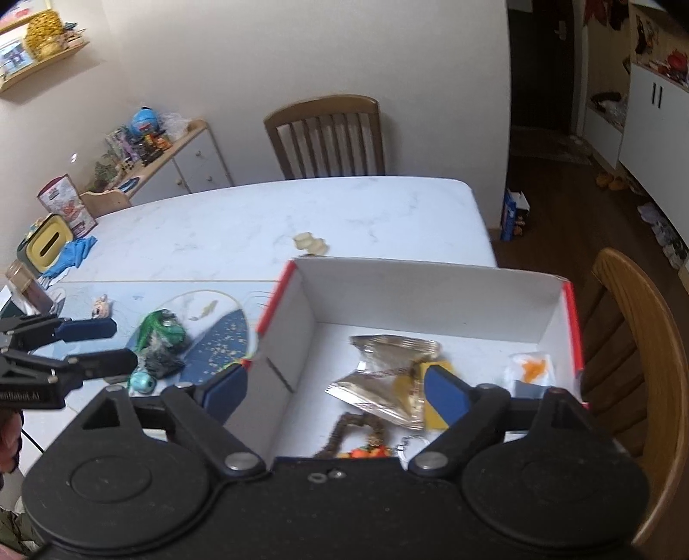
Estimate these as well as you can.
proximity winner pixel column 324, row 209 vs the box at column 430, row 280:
the box at column 430, row 280
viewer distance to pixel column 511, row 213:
131.9 centimeters
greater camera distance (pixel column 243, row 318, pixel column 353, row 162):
pixel column 353, row 162
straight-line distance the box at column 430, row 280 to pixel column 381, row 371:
9.8 centimeters
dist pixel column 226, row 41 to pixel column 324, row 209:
100.9 centimeters
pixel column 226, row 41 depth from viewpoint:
91.9 centimeters
